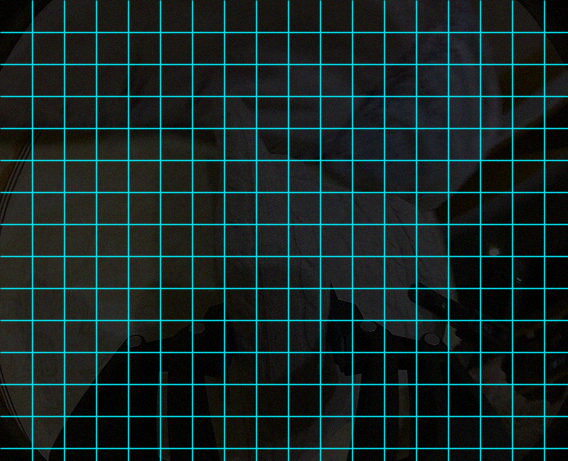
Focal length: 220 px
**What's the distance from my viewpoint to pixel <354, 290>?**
The depth of pixel <354, 290> is 14.6 centimetres.

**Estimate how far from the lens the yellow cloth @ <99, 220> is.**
The yellow cloth @ <99, 220> lies at roughly 11.0 centimetres from the camera.

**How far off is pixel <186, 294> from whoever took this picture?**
The z-distance from the camera to pixel <186, 294> is 13.3 centimetres.

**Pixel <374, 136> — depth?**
The depth of pixel <374, 136> is 22.8 centimetres.

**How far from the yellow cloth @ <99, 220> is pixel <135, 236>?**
The actual distance between pixel <135, 236> and the yellow cloth @ <99, 220> is close to 3.0 centimetres.

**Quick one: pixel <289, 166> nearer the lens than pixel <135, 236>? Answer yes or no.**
no

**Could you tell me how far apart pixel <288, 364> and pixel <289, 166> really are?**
A string stretched from pixel <288, 364> to pixel <289, 166> would measure 15.5 centimetres.

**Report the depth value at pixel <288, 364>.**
The image puts pixel <288, 364> at a depth of 7.6 centimetres.

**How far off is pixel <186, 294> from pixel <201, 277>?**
Straight-line distance, pixel <201, 277> to pixel <186, 294>: 1.7 centimetres.

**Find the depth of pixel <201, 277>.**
Seen from the camera, pixel <201, 277> lies at a depth of 14.4 centimetres.

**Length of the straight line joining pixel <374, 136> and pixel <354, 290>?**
distance from pixel <374, 136> to pixel <354, 290> is roughly 18.4 centimetres

